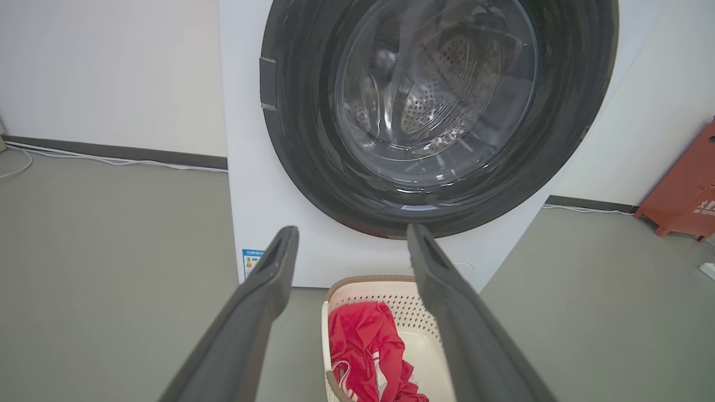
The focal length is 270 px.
<question>In terms of distance from the camera, by what margin does the surface at (x=130, y=234) exceed the surface at (x=335, y=25), in centimetres? A rough figure will do. Use a full sentence.</question>
<answer>Taking the surface at (x=335, y=25) as the reference, the surface at (x=130, y=234) is farther away by 38 cm.</answer>
<question>In terms of distance from the camera, by what margin does the surface at (x=133, y=281) exceed the surface at (x=253, y=157), in centimetres? A rough figure will do. Use a full sentence.</question>
<answer>Taking the surface at (x=253, y=157) as the reference, the surface at (x=133, y=281) is farther away by 17 cm.</answer>
<question>In terms of distance from the camera, by what margin does the surface at (x=587, y=341) exceed the surface at (x=476, y=61), in centimetres? A rough figure will do. Use a full sentence.</question>
<answer>Taking the surface at (x=476, y=61) as the reference, the surface at (x=587, y=341) is farther away by 25 cm.</answer>
